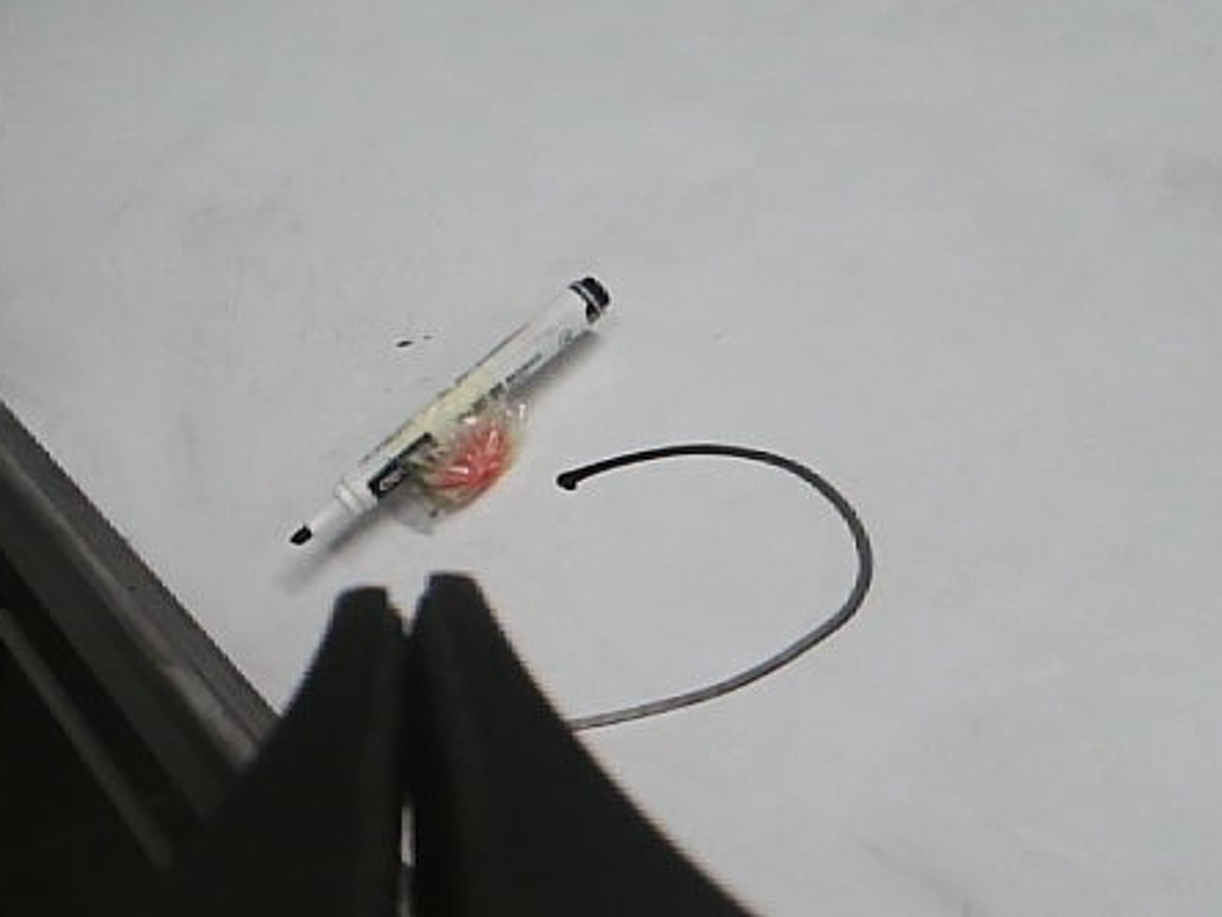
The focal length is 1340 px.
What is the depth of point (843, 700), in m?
0.36
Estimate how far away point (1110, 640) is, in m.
0.34
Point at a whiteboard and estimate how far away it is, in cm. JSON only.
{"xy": [821, 15], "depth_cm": 53.8}
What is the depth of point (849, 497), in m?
0.40
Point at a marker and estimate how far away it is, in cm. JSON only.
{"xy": [521, 356], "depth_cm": 46.1}
